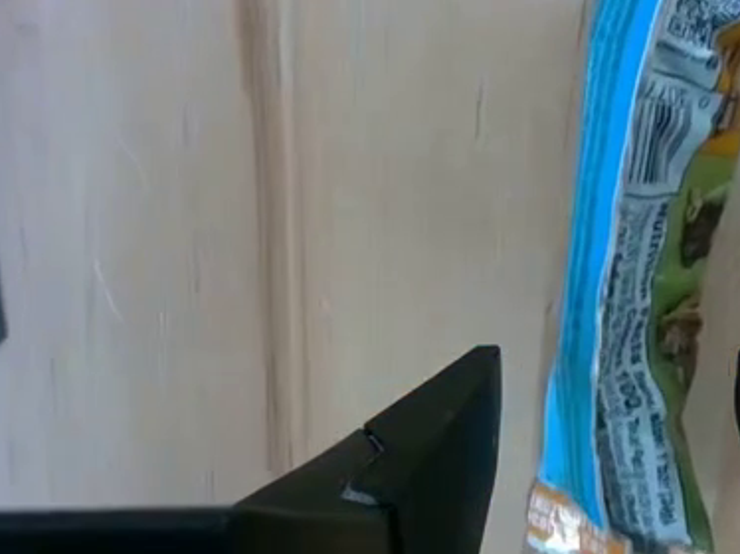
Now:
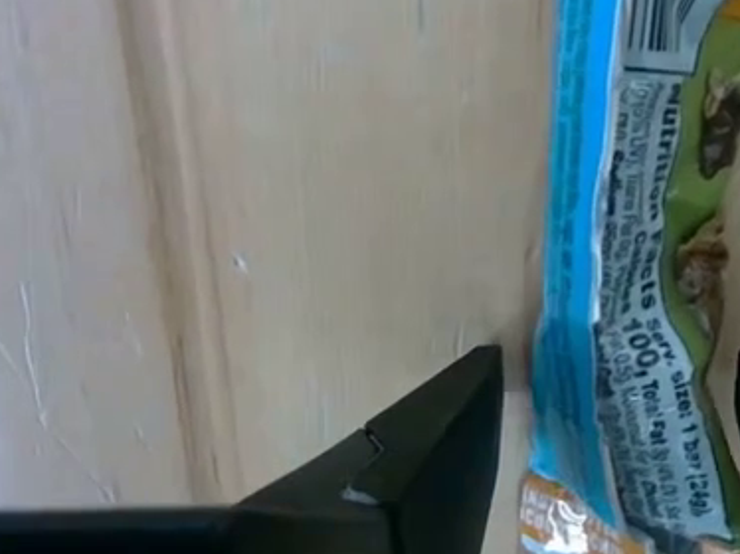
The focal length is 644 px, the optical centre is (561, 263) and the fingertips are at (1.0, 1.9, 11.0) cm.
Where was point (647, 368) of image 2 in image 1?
[632, 409]
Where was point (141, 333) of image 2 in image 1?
[245, 349]
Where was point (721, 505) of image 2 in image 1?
[683, 517]
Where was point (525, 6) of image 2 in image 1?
[558, 122]
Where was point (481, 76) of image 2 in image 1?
[521, 175]
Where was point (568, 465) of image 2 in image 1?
[569, 479]
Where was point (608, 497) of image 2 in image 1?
[598, 506]
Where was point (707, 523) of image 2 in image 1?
[673, 531]
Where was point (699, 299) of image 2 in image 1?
[676, 357]
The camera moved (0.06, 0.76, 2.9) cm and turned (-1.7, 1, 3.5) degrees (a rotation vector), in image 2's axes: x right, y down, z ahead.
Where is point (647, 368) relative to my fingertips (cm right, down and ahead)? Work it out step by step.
Same point in image 1: (632, 409)
Lens distortion: small
With the camera's turn undone = (632, 409) rotated by (1.7, -1, -3.5) degrees = (628, 385)
Disparity in x = 628 - 647 = -19 px
Pixels from centre = 628 - 561 = 67 px
Depth = (focal length · move right - pixels from centre · move ahead) / disparity = (644 · 0.06 - 67 · 2.9) / (-19) = (38.64 - 194.3) / (-19) = -155.66 / (-19) = 8.2 cm
Right of the camera = (x - centre x) · depth / focal length = (647 - 561) · 8.2 / 644 = 1.1 cm
Down from the camera = (y - centre y) · depth / focal length = (368 - 263) · 8.2 / 644 = 1.3 cm
Offset = (right, down, depth) - fingertips = (1.1, 1.3, 8.2) - (1.0, 1.9, 11.0) = (0.1, -0.6, -2.8) cm
Would closing now pinch that exact spot? maybe
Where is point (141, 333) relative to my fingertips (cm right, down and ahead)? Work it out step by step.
Same point in image 1: (245, 349)
Lens distortion: small
With the camera's turn undone = (245, 349) rotated by (1.7, -1, -3.5) degrees = (238, 350)
Disparity in x = 238 - 141 = 97 px
Pixels from centre = 238 - 561 = -323 px
Depth = (focal length · move right - pixels from centre · move ahead) / disparity = (644 · 0.06 - (-323) · 2.9) / 97 = (38.64 - (-936.7)) / 97 = 975.34 / 97 = 10.1 cm
Right of the camera = (x - centre x) · depth / focal length = (141 - 561) · 10.1 / 644 = -6.6 cm
Down from the camera = (y - centre y) · depth / focal length = (333 - 263) · 10.1 / 644 = 1.1 cm
Offset = (right, down, depth) - fingertips = (-6.6, 1.1, 10.1) - (1.0, 1.9, 11.0) = (-7.6, -0.8, -0.9) cm
Would closing now pinch that exact spot? no
